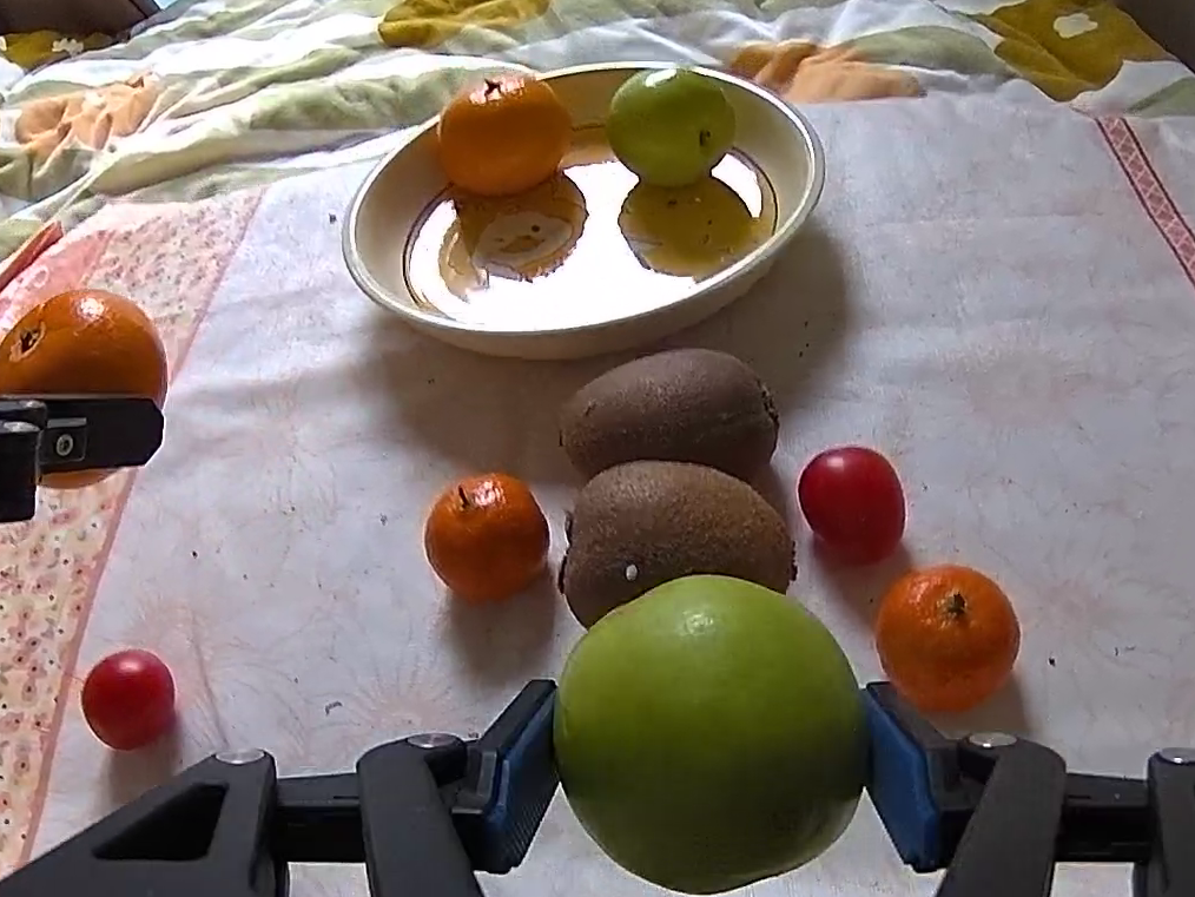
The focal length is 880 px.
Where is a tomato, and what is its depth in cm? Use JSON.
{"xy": [852, 498], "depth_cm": 25.1}
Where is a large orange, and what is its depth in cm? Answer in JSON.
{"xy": [504, 136], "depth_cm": 35.2}
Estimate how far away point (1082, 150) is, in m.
0.389
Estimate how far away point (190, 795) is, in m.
0.077
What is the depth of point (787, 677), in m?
0.115
